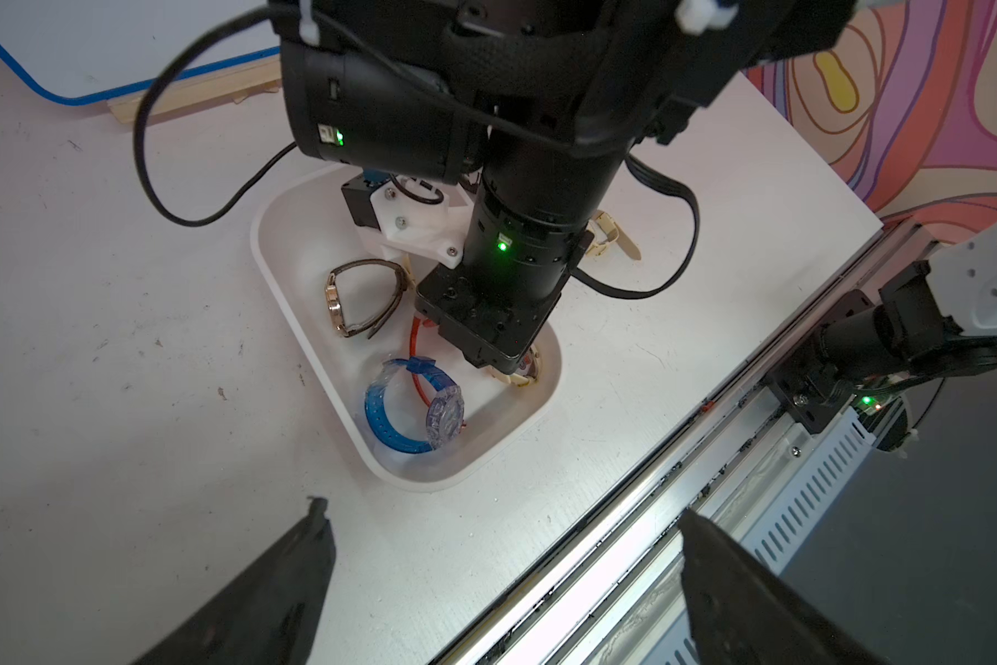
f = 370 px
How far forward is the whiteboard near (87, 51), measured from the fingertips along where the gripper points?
27.9 cm along the approach axis.
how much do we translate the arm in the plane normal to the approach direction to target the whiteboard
Approximately 31.5 cm left and 13.6 cm up.
